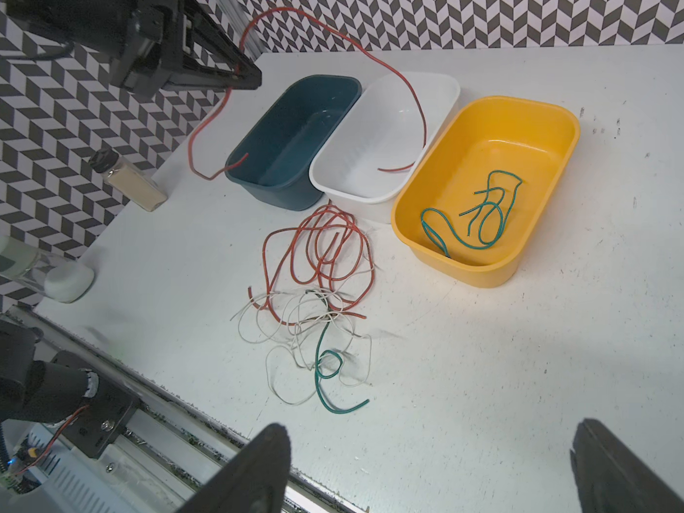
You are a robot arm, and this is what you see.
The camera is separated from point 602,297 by 290 millimeters.
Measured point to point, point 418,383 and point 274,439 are 282 millimeters apart.
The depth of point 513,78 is 509 millimeters.
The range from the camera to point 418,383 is 340 millimeters.
